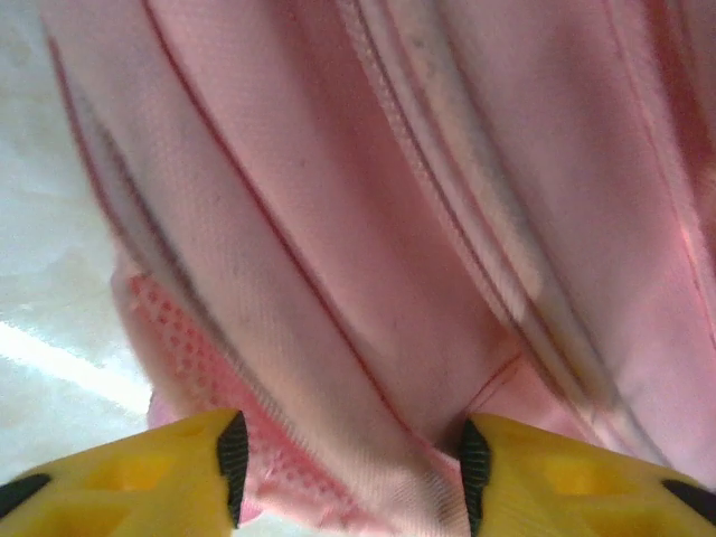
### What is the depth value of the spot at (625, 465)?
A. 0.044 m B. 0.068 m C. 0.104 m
B.

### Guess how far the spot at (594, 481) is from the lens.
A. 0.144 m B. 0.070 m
B.

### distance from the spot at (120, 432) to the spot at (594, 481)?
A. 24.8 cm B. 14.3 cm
B.

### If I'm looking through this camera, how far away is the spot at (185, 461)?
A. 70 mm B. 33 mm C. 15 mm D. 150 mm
A.

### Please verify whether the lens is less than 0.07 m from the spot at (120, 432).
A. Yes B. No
B.

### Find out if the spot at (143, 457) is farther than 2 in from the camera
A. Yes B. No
A.

